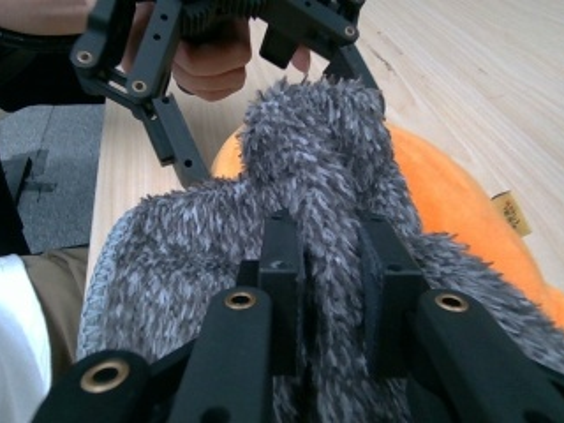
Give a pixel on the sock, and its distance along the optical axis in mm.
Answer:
[309, 203], 92 mm

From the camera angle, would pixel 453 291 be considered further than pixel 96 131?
No

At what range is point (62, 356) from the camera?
0.260 m

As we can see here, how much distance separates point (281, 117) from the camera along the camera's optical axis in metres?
0.108

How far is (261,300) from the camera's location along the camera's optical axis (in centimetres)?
6.7

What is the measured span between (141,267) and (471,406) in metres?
0.077

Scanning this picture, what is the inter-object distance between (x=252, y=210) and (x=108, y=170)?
209mm

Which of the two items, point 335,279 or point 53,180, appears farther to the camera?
point 53,180

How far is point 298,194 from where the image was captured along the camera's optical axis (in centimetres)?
9.5

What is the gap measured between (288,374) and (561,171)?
10.71 inches

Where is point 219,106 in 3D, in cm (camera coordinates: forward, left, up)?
(32.6, 5.3, 8.9)

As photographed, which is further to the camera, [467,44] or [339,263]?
[467,44]

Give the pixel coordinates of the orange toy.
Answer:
(450,212)

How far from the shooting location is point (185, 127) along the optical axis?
0.151 m

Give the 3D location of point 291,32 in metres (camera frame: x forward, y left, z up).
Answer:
(0.181, -0.005, 0.085)

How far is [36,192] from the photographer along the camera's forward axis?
1.215 metres

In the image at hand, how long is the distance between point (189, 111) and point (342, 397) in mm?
289

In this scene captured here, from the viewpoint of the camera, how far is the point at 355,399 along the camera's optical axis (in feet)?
0.245

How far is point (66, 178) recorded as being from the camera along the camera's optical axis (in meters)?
1.260
